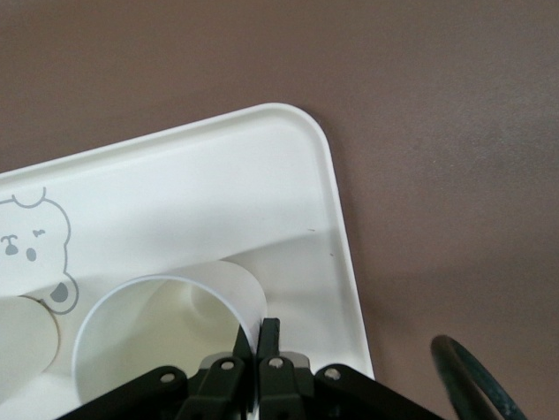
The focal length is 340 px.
- depth reading for the tray at (219, 184): 21.8 centimetres
- distance camera to the point at (289, 202): 21.0 centimetres
- the point at (435, 73) distance to camera: 19.2 centimetres
- the point at (113, 66) to the tray at (219, 184) straight line: 10.9 centimetres
